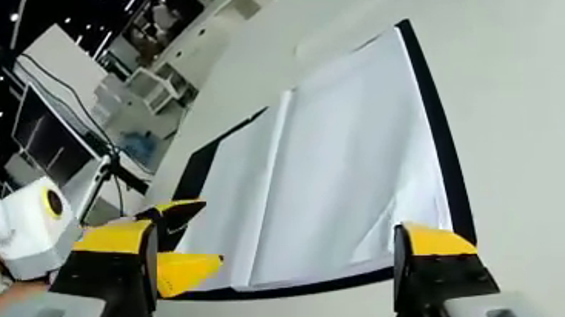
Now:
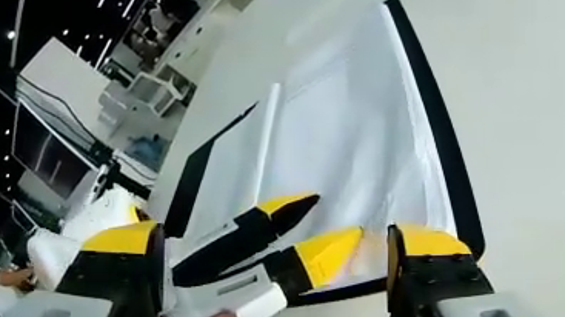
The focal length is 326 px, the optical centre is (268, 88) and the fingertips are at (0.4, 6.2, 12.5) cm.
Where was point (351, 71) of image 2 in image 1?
[363, 88]
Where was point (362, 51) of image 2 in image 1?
[374, 70]
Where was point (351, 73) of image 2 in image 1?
[363, 89]
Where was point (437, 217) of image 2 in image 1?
[437, 221]
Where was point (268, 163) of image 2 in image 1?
[277, 166]
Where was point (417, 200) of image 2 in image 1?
[421, 207]
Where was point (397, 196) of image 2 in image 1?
[402, 201]
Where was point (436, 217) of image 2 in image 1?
[436, 221]
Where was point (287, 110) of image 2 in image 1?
[296, 118]
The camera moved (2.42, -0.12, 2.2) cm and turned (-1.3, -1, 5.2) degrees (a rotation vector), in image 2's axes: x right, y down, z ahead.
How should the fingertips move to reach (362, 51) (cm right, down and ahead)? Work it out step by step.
Match in image 1: (374, 70)
Lens distortion: small
With the camera's turn undone = (374, 70) rotated by (1.3, 1, -5.2) degrees = (378, 53)
Shift in x = 378 - 362 = 16 px
Pixels from centre = 378 - 268 = 110 px
Depth = (focal length * move right - pixels from centre * move ahead) / shift = (326 * 2.42 - 110 * 2.2) / 16 = (788.92 - 242) / 16 = 546.92 / 16 = 34.2 cm
Right of the camera: about 10.2 cm
Down from the camera: about -4.0 cm
From the fingertips = (right, down, depth) - fingertips = (10.2, -4.0, 34.2) - (0.4, 6.2, 12.5) = (9.8, -10.2, 21.7) cm
Between the fingers? no
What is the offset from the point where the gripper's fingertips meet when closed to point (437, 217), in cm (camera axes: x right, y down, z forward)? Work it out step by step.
Match in image 1: (437, 221)
Lens distortion: noticeable, but triangulation still works here
With the camera's turn undone = (437, 221) rotated by (1.3, 1, -5.2) degrees = (454, 198)
Shift in y = 198 - 217 = -19 px
Pixels from centre = 198 - 88 = 110 px
Depth = (focal length * move down - pixels from centre * move ahead) / shift = (326 * (-0.12) - 110 * 2.2) / (-19) = (-39.12 - 242) / (-19) = -281.12 / (-19) = 14.8 cm
Right of the camera: about 9.1 cm
Down from the camera: about 7.0 cm
From the fingertips = (right, down, depth) - fingertips = (9.1, 7.0, 14.8) - (0.4, 6.2, 12.5) = (8.7, 0.8, 2.3) cm
Between the fingers? no
